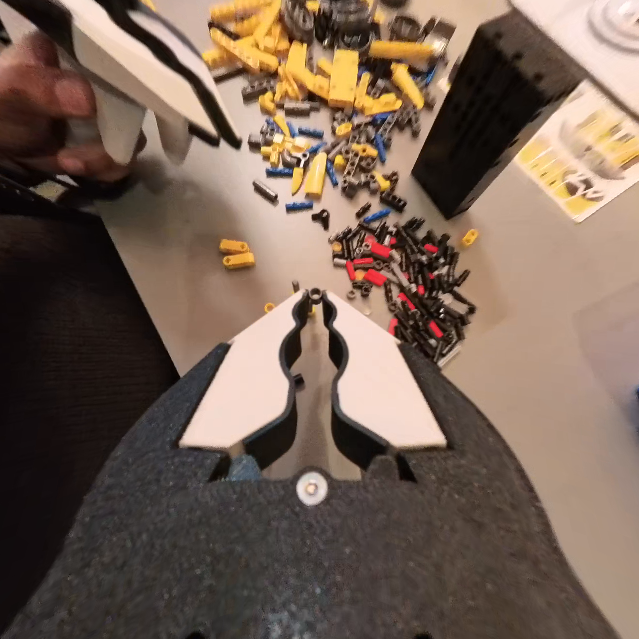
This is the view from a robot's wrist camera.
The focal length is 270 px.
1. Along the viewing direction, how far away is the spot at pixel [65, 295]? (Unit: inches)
Looking through the camera, the spot at pixel [65, 295] is about 7.4 in away.
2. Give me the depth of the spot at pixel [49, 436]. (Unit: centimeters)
The distance from the camera to the spot at pixel [49, 436] is 15.8 cm.
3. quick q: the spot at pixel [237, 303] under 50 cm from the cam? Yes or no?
yes
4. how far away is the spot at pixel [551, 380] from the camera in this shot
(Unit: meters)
From the lens, the spot at pixel [551, 380] is about 0.203 m away.
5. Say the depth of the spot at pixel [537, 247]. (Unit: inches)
The estimated depth of the spot at pixel [537, 247] from the camera is 9.0 in.
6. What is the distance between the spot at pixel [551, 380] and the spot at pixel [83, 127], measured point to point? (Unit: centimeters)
The estimated distance from the spot at pixel [83, 127] to the spot at pixel [551, 380] is 37.1 cm.
